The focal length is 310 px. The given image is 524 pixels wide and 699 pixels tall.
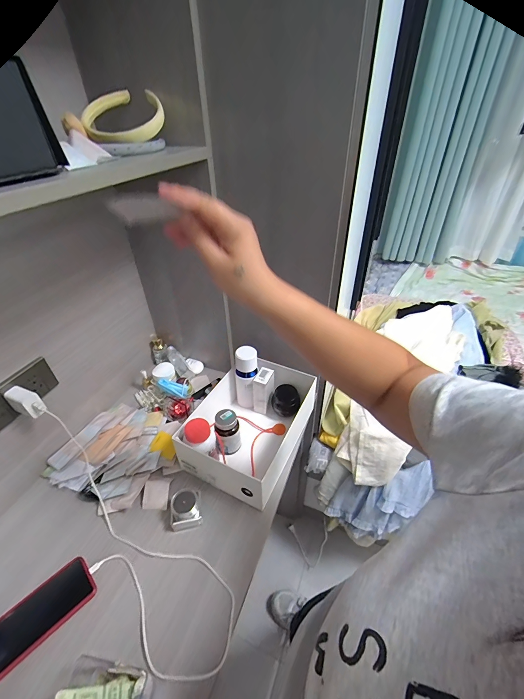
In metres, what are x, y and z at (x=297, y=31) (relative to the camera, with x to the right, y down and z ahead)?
(0.051, -0.464, 0.450)

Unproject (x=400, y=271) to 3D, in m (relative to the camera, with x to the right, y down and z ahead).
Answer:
(0.823, -0.464, 1.838)

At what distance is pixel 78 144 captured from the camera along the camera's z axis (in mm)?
432

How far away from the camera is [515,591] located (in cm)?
17.8

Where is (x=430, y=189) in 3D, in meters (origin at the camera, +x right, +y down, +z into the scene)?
(0.795, -0.756, 1.462)

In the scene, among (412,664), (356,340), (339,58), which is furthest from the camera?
(339,58)

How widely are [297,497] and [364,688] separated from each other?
116.0cm

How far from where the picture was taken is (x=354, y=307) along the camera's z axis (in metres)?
1.00

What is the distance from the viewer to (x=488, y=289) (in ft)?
5.49

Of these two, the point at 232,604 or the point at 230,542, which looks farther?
the point at 230,542

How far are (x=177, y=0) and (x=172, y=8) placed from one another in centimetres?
1.1

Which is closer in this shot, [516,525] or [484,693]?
[484,693]

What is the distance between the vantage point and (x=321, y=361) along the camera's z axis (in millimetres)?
370

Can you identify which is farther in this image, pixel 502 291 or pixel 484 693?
pixel 502 291

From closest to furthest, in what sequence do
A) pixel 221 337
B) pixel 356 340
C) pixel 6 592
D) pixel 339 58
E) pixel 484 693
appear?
pixel 484 693, pixel 356 340, pixel 339 58, pixel 6 592, pixel 221 337

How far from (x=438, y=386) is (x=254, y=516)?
456 millimetres

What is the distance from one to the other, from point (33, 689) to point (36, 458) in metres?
0.37

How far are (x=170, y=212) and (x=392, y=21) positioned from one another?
710 mm

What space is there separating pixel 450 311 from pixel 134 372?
3.580ft

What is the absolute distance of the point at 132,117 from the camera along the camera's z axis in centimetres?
56.6

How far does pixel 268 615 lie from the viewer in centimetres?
106.7

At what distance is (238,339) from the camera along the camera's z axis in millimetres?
839

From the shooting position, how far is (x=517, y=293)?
5.291 ft
